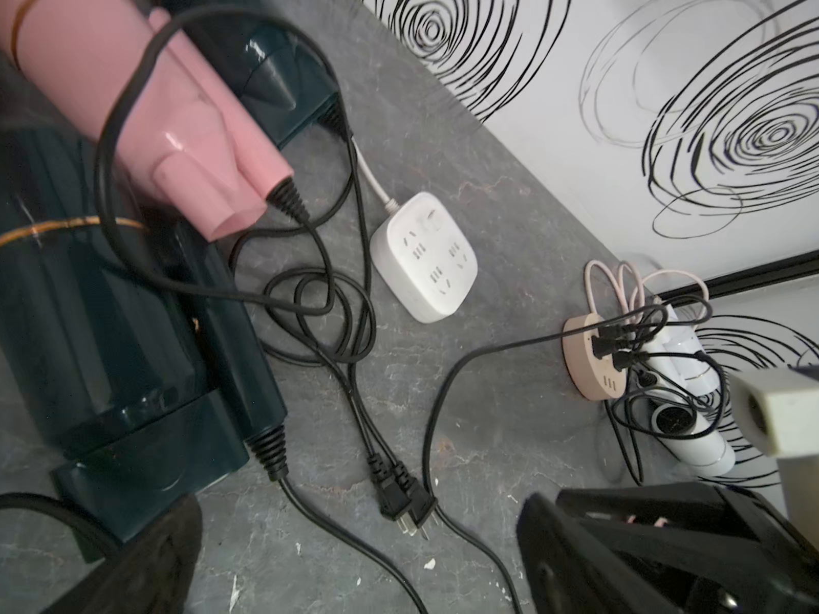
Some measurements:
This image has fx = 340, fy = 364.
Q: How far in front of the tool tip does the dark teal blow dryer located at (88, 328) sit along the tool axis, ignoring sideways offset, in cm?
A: 5.3 cm.
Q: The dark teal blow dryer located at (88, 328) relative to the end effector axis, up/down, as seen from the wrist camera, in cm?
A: 2.2 cm up.
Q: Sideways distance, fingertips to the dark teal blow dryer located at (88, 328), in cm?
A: 10.6 cm to the left.
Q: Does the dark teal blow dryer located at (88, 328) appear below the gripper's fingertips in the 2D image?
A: No.
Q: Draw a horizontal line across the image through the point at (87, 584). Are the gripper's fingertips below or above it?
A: Above.
